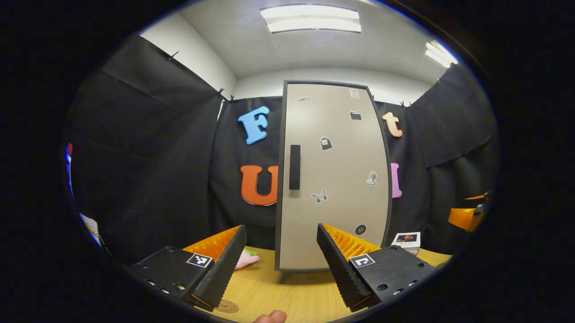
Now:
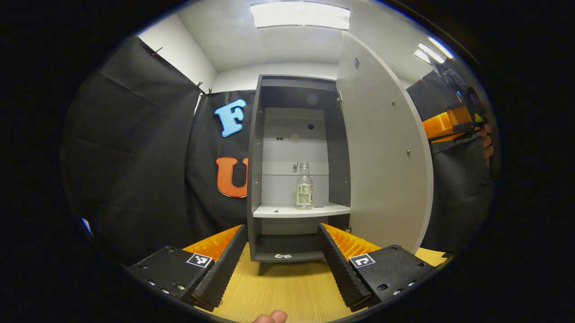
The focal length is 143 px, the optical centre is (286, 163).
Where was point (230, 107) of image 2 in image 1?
[253, 114]
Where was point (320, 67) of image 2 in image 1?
[340, 72]
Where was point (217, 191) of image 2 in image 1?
[240, 198]
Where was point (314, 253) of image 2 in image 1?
hidden
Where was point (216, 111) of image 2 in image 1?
[240, 118]
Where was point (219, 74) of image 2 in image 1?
[240, 81]
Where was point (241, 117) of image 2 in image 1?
[265, 125]
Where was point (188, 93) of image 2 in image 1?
[210, 99]
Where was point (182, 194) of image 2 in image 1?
[204, 201]
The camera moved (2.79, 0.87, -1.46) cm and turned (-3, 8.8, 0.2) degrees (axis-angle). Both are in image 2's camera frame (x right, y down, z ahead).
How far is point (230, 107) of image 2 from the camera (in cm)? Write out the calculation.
Match in image 1: (253, 114)
Lens distortion: too large to triangulate
Depth by eye ≈ 98.6 cm
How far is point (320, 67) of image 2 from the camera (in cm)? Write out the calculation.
Match in image 1: (340, 72)
Lens distortion: too large to triangulate
Depth by eye ≈ 154.1 cm
